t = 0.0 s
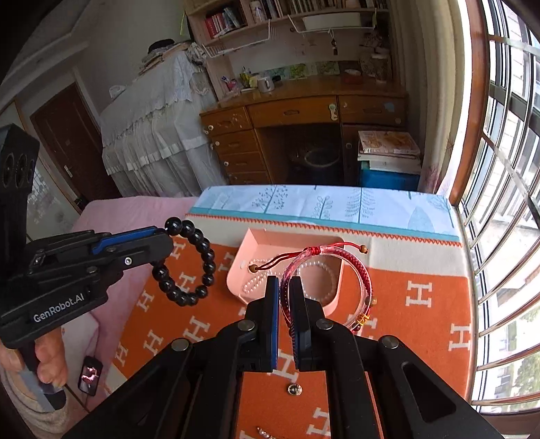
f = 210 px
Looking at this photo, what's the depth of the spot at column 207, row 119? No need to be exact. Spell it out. forty-eight inches
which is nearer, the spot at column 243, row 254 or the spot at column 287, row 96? the spot at column 243, row 254
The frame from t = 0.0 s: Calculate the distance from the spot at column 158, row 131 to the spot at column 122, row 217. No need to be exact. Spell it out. twenty-seven inches
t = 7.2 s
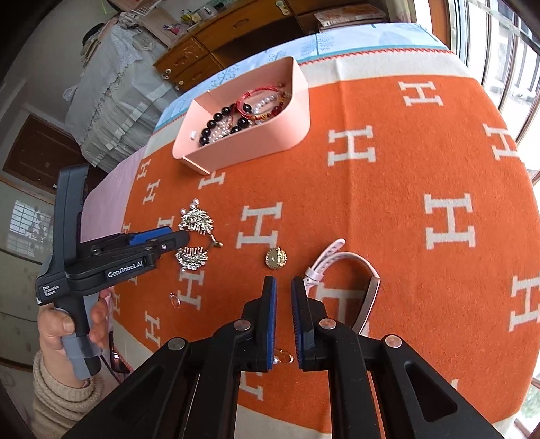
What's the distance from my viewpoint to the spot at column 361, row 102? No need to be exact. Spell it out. seven inches
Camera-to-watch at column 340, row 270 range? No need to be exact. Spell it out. six inches
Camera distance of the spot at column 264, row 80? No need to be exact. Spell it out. ten inches
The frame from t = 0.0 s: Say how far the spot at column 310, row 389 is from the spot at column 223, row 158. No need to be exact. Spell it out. fifty-six inches
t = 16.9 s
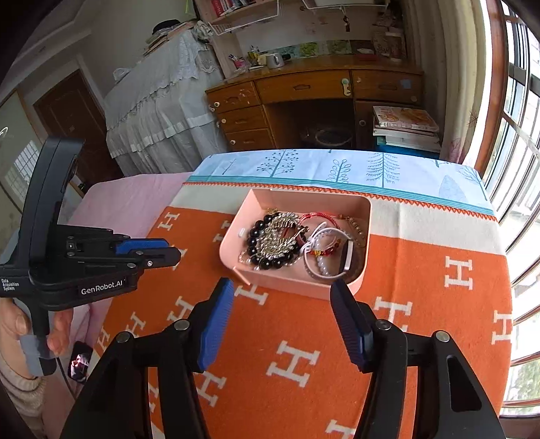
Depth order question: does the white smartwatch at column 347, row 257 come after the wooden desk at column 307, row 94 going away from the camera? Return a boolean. false
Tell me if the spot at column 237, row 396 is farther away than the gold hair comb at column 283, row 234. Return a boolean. false
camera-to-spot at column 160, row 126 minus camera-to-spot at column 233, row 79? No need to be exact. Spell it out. nine inches
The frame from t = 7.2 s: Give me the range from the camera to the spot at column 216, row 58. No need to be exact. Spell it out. thirty-six inches
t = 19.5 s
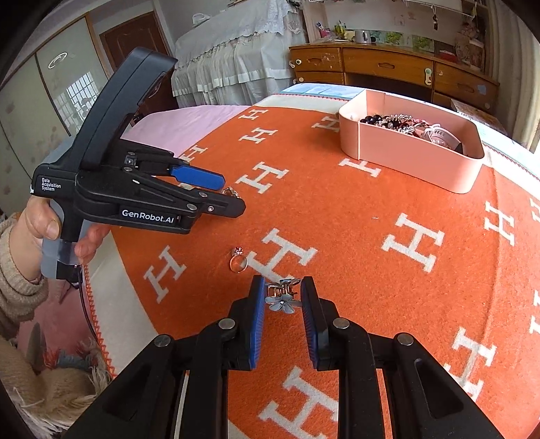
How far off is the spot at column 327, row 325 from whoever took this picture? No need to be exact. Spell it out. three inches
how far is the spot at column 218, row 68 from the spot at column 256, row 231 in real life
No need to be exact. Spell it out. sixty-eight inches
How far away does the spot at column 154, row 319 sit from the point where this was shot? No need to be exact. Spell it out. six inches
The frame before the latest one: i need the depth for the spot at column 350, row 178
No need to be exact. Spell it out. fourteen inches
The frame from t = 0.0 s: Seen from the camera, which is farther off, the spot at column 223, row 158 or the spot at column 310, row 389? the spot at column 223, row 158
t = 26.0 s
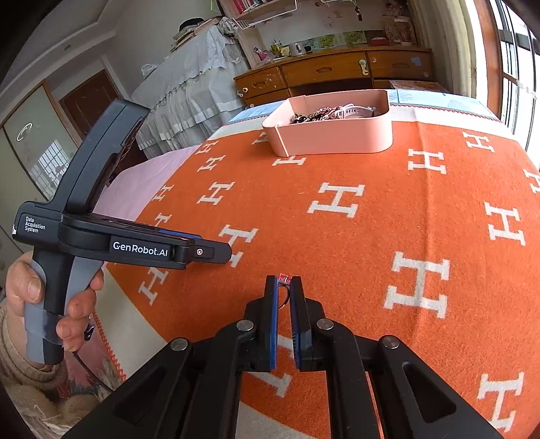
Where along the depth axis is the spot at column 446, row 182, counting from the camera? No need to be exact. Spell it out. six inches
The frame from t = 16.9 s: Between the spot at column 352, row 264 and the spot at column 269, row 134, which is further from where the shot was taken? the spot at column 269, row 134
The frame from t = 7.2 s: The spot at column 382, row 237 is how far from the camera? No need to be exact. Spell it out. six inches
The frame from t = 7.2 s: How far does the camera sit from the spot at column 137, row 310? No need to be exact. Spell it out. eleven inches
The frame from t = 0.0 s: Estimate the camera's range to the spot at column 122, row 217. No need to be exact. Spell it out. thirty-nine inches
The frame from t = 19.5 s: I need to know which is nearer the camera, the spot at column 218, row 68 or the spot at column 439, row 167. the spot at column 439, row 167
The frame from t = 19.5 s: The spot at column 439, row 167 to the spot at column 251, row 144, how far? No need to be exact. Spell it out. ten inches
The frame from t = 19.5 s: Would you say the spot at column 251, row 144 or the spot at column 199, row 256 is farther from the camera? the spot at column 251, row 144
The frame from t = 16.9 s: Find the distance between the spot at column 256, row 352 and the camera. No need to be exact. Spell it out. eight inches
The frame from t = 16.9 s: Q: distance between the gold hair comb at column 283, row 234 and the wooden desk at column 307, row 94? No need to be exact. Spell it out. thirty-seven inches
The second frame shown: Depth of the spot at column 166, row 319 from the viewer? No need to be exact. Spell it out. nine inches
